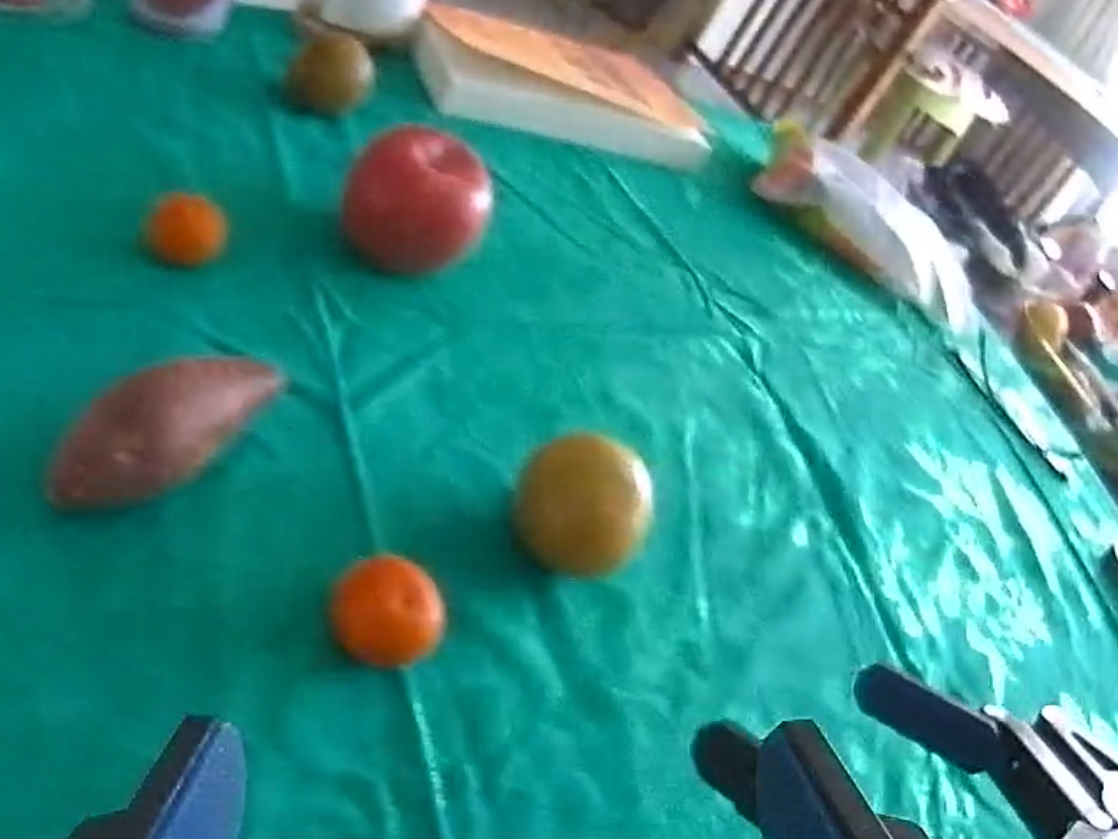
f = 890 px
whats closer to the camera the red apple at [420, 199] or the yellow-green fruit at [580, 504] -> the yellow-green fruit
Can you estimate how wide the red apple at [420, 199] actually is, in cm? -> ~6.3 cm
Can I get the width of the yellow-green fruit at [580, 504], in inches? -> ~1.8 in
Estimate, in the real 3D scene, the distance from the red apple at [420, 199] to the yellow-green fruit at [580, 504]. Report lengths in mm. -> ~152 mm
